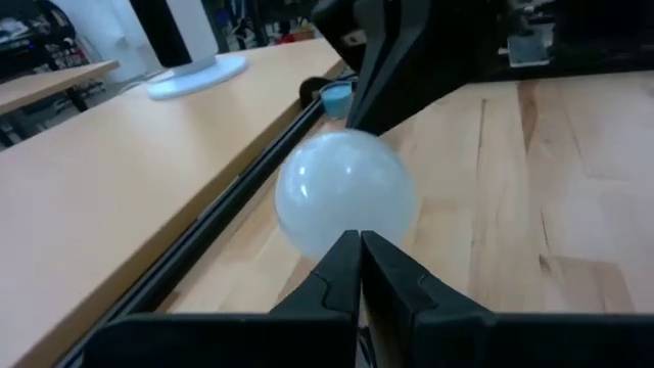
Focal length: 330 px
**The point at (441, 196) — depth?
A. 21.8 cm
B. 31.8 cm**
B.

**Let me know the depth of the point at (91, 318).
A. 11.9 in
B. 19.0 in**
A.

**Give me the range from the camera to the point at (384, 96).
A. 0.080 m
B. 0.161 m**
B.

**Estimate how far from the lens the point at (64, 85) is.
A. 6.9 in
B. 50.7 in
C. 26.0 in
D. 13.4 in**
B.

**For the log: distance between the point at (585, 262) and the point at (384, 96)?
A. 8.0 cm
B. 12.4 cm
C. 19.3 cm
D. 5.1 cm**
C.

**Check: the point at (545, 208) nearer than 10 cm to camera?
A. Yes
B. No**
B.

